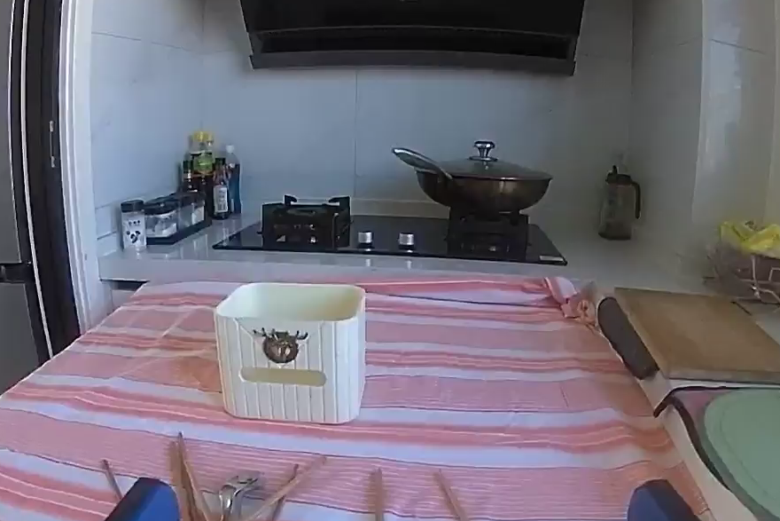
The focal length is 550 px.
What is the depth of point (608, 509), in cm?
46.6
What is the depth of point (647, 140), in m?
1.26
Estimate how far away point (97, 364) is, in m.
0.72
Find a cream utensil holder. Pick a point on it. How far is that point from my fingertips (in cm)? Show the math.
Where the fingertips would meet: pixel (405, 469), depth ≈ 12.9 cm
Cream utensil holder: pixel (289, 340), depth ≈ 57.7 cm
Ahead = object depth − fingertip depth = 57.7 − 12.9 = 44.8 cm
Right of the fingertips ≈ -12.1 cm
Down from the fingertips ≈ -1.3 cm
Straight-line distance = √(ahead² + right² + down²) = √(44.8² + (-12.1)² + (-1.3)²) = 46.4 cm
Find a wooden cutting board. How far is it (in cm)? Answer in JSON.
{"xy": [693, 335], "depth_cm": 67.6}
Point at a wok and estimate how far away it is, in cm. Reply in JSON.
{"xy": [481, 184], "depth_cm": 112.9}
